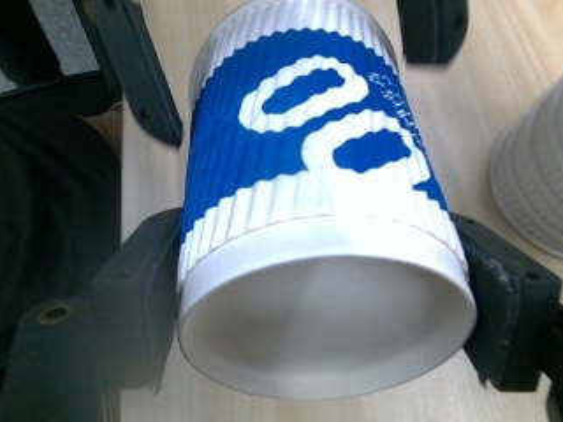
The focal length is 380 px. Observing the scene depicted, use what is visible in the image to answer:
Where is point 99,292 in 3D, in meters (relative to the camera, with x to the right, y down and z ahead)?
(-0.029, 0.013, 0.059)

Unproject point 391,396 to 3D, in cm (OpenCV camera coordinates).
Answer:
(4.5, 7.7, 15.9)

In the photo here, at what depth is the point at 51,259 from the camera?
9.64 inches

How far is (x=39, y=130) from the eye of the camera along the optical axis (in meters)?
0.289

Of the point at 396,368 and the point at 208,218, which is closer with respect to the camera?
the point at 208,218

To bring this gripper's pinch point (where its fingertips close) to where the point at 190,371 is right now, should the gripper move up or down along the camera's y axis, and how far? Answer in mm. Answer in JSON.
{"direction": "down", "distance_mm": 64}

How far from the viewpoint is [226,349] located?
0.071m

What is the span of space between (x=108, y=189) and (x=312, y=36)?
24.5 cm

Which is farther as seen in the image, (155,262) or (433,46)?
(433,46)

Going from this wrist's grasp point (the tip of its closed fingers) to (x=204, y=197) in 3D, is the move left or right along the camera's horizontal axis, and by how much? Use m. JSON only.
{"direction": "left", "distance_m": 0.019}

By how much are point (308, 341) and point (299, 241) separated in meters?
0.029

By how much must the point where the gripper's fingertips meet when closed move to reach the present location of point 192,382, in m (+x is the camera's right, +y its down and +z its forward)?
(-0.044, 0.068, 0.051)

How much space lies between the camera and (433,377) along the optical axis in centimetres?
16.0

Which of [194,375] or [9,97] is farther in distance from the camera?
[9,97]

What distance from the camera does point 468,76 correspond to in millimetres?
203

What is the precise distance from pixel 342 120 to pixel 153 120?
0.054 metres

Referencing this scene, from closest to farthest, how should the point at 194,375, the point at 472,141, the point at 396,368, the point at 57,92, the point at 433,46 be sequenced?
the point at 396,368
the point at 433,46
the point at 194,375
the point at 472,141
the point at 57,92

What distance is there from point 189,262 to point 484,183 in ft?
0.556

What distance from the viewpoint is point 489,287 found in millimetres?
68

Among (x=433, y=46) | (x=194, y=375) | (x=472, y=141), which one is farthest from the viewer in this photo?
(x=472, y=141)

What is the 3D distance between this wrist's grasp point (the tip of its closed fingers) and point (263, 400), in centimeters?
8.8

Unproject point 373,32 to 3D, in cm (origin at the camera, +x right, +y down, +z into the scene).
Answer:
(2.4, -4.6, 9.9)

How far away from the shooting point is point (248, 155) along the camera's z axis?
0.204 feet

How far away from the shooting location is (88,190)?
27.6 cm

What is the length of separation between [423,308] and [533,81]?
19.2 cm

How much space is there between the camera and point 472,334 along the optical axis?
0.248ft

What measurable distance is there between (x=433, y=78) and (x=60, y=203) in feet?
0.827
